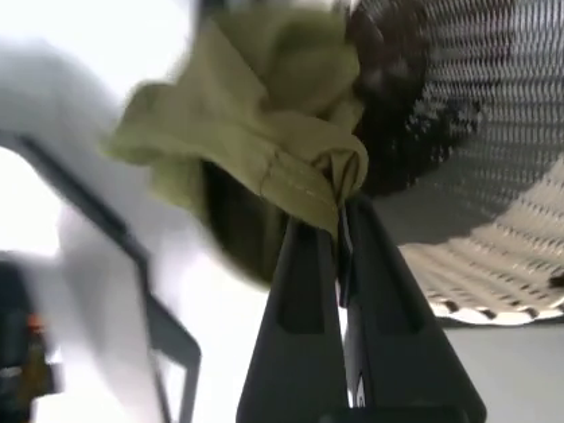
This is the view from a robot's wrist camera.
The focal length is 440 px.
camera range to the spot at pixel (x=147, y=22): 55.7 centimetres
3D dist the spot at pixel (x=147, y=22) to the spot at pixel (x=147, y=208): 25.1 centimetres
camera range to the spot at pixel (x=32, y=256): 39.6 centimetres
